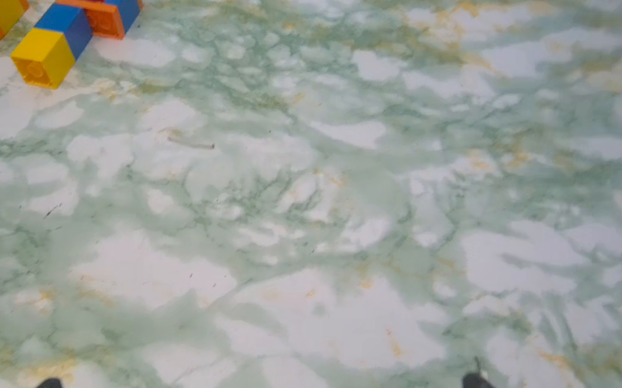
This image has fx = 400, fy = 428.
How far is it from the surface at (200, 183) over to the tiny pale scrap at (190, 143)?
=> ~4.1 cm.
What is the distance between the camera and the tiny pale scrap at (190, 143)?
=> ~33.2 cm.
Find the depth of the surface at (172, 216).
=> ~29.3 cm.
how far away is the surface at (419, 18) from the surface at (215, 369)
=> ~40.2 cm.
What's the camera depth reading for the surface at (215, 369)?
=> ~24.5 cm.
How much distance separates the camera from the surface at (184, 345)?
=> ~24.9 cm.
